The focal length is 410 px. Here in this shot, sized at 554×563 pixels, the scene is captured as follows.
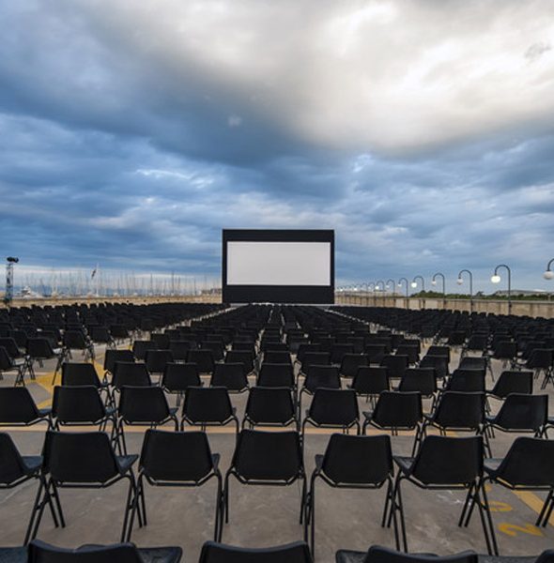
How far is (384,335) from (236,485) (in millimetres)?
7184

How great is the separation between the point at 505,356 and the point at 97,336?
9031 mm

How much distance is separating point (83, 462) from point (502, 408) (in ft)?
11.7

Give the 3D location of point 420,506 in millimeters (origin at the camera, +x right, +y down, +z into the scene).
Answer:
(1130, 1774, 3246)

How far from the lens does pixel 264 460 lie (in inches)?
109

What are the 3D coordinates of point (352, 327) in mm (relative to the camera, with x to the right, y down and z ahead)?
(2228, 1370, 12125)

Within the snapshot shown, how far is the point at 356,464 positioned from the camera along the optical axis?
8.87ft

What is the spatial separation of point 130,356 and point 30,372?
2602 millimetres

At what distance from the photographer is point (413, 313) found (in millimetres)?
17766

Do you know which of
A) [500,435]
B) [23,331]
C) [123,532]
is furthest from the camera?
[23,331]

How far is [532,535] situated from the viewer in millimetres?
2848

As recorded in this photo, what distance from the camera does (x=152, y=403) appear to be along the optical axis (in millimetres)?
3977

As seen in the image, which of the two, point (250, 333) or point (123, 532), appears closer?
point (123, 532)

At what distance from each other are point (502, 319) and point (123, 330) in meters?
12.5

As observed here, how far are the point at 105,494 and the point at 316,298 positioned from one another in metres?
32.2

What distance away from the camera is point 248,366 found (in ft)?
21.5

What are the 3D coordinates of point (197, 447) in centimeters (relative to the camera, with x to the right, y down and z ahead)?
(-51, 107, 266)

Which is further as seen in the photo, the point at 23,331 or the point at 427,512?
the point at 23,331

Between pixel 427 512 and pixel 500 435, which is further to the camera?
pixel 500 435

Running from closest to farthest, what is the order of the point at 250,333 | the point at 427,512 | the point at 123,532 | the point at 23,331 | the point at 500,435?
the point at 123,532
the point at 427,512
the point at 500,435
the point at 23,331
the point at 250,333

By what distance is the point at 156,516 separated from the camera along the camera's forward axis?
118 inches

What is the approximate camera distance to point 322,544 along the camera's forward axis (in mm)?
2686

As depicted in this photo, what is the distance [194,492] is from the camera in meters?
3.41
